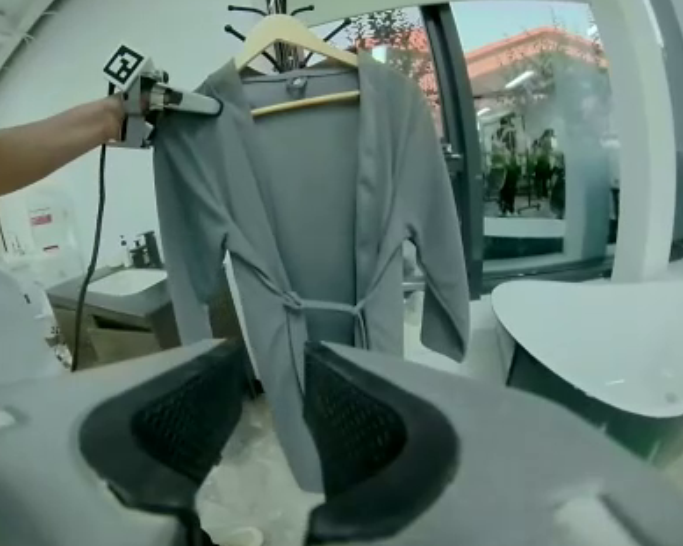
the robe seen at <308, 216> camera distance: 40.2 centimetres.
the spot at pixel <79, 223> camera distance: 111.8 centimetres.
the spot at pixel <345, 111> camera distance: 35.7 centimetres.
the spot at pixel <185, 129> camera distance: 30.5 centimetres.
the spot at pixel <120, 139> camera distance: 26.7 centimetres.
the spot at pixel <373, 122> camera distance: 35.1 centimetres.
